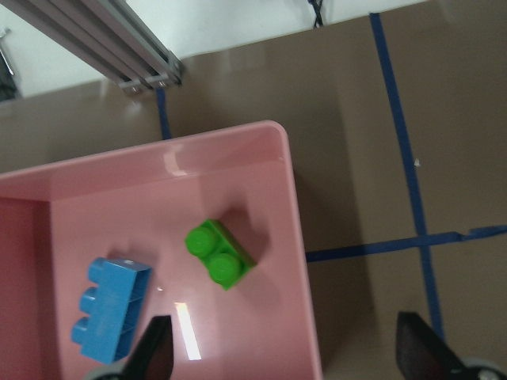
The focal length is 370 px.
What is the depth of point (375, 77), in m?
0.360
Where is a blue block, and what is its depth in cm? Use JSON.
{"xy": [113, 304], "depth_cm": 35.5}
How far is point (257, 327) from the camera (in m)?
0.362
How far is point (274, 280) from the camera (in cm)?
36.1
